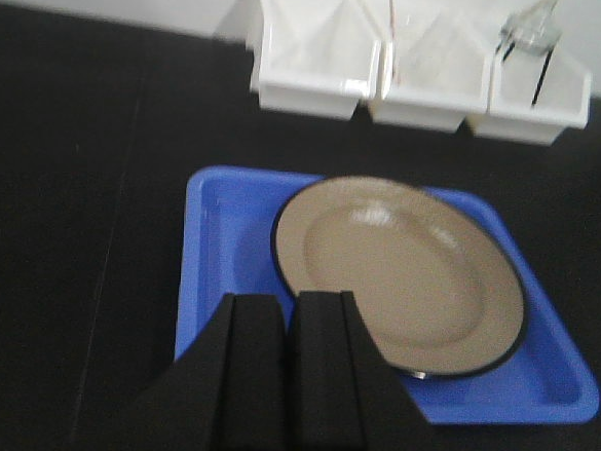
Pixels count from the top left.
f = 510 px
<question>Estimate how far from the lens the spot at column 112, row 227 is.
[a] 462 mm
[b] 773 mm</question>
<answer>[a]</answer>
<question>Figure out whether the spot at column 476, row 32 or the spot at column 219, row 239 is nearer the camera.
[a] the spot at column 219, row 239
[b] the spot at column 476, row 32</question>
<answer>[a]</answer>
<question>Give the depth of the spot at column 82, row 139 relative to the camera.
[a] 1194 mm
[b] 543 mm</question>
<answer>[b]</answer>
<question>what is distance of the spot at column 87, row 242 to the camera
[a] 442 mm
[b] 256 mm</question>
<answer>[a]</answer>
